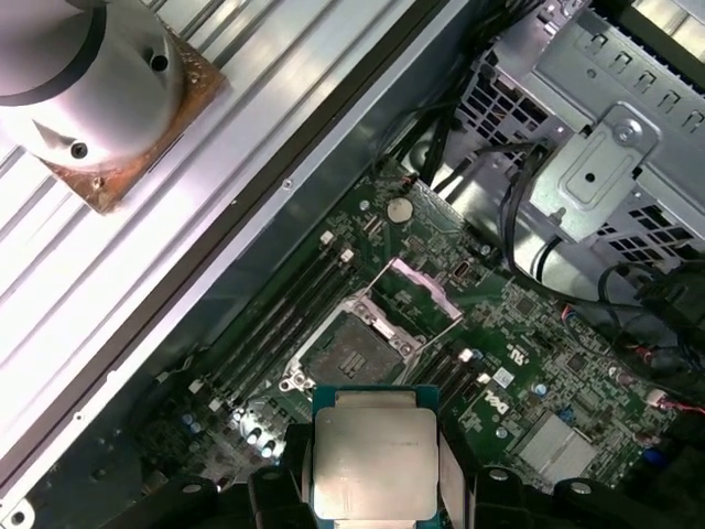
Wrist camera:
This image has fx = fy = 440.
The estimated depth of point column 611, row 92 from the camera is 26.6 centimetres.
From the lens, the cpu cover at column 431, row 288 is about 33.4 centimetres away.
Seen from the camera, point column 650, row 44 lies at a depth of 26.8 centimetres.
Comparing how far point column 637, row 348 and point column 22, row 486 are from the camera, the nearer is point column 22, row 486.
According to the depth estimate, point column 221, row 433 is 33.4 centimetres from the camera.
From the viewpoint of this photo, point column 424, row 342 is 33.7 centimetres away.
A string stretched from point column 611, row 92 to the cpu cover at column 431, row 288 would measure 17.2 centimetres.
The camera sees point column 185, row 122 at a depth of 36.7 centimetres.
